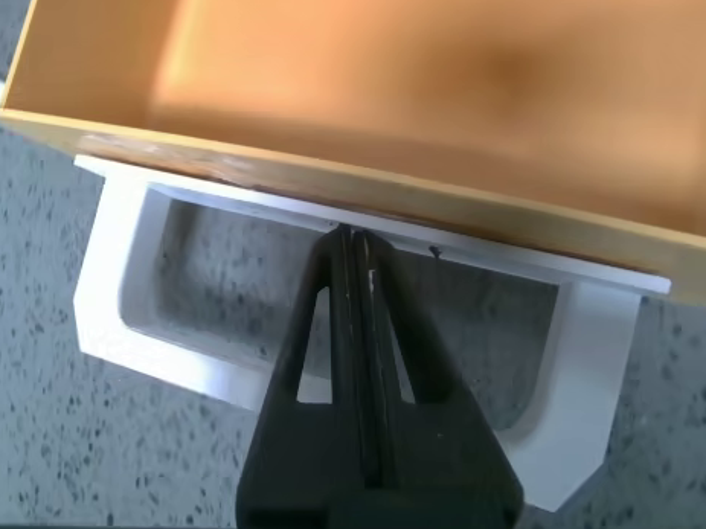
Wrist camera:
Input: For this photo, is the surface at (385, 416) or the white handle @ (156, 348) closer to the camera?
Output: the surface at (385, 416)
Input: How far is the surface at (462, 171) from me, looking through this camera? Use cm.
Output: ~14.6 centimeters
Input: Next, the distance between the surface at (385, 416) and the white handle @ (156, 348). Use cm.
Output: ~9.0 centimeters
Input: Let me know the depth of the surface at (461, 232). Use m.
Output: ~0.116 meters
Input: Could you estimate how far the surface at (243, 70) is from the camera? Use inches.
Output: ~6.4 inches
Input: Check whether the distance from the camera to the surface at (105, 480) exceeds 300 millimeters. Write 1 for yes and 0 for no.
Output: 0
